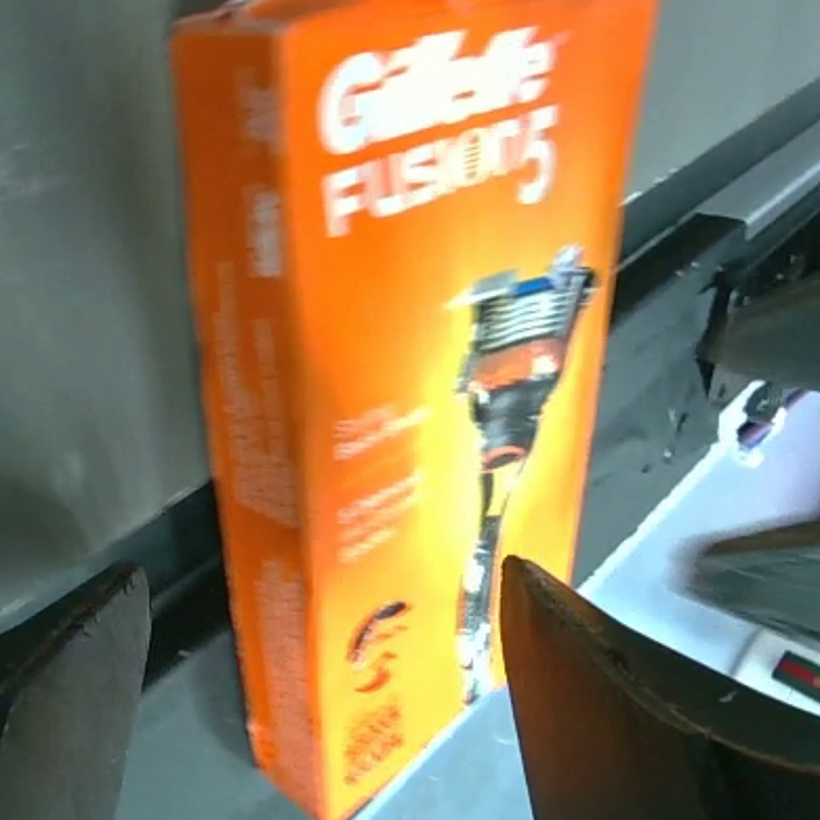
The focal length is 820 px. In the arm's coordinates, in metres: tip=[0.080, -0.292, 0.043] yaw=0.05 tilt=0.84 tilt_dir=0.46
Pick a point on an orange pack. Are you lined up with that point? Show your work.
Orange pack: pixel (411, 135)
Spot straight below the gripper: (282, 555)
Offset right in the picture ≈ 0.027 m
Offset up in the picture ≈ 0.072 m
Picture right, in the arm's axes = (cos(yaw), sin(yaw)) = (cos(0.05), sin(0.05)) = (0.999, 0.050)
Picture up, in the arm's axes = (-sin(yaw), cos(yaw)) = (-0.050, 0.999)
Move = offset right · picture right + offset up · picture up = 0.027 · (0.999, 0.050) + 0.072 · (-0.050, 0.999) = (0.023, 0.073) m
Goal = tip + move = (0.080, -0.292) + (0.023, 0.073) = (0.103, -0.219) m
Distance to move = √(0.023² + 0.073²) = 0.077 m
Lined up (within 0.02 m)? 0.077 ≥ 0.02, so no
